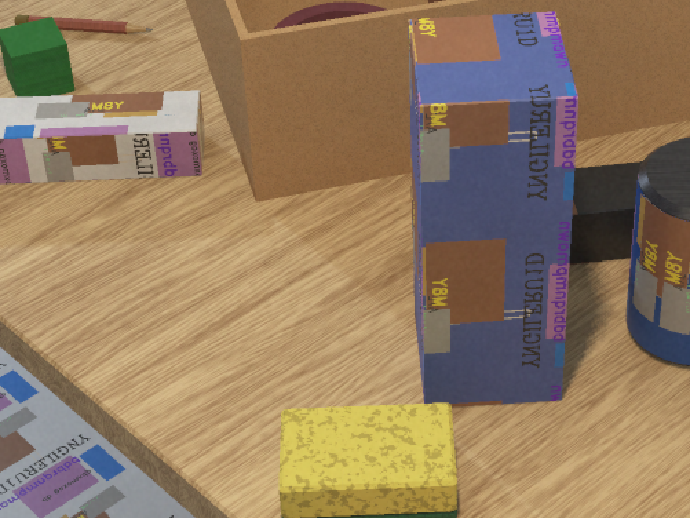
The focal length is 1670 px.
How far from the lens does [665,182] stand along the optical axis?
0.870 metres

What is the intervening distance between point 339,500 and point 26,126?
361mm

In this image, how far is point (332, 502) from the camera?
834mm

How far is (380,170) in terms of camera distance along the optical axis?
105.8 centimetres

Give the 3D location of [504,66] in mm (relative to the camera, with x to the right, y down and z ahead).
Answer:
(76, -92, 796)

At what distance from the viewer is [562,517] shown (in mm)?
843

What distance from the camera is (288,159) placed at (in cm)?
103.4

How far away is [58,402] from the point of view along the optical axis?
1891mm

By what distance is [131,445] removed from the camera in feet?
2.994

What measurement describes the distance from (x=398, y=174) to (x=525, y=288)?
0.758ft

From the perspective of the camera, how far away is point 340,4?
1.171 metres

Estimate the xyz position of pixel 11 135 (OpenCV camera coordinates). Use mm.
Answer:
(-207, -77, 1051)
